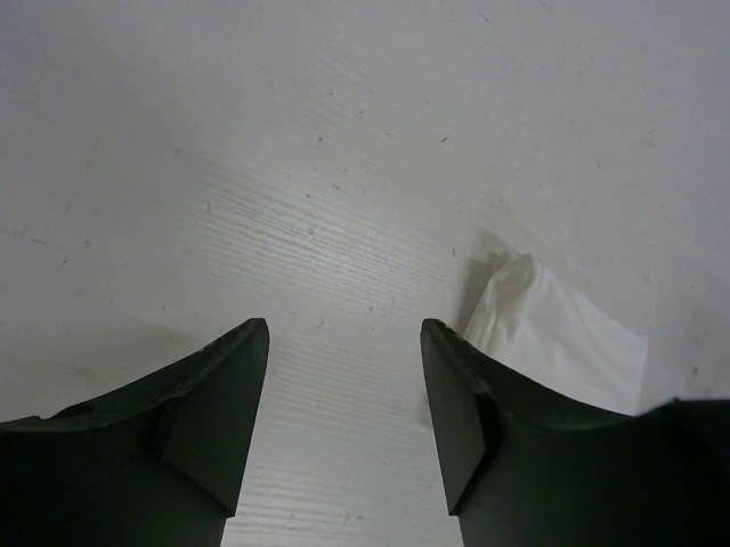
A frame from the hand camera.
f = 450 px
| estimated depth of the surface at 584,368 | 313mm |
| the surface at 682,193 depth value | 387mm |
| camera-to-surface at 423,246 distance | 247mm |
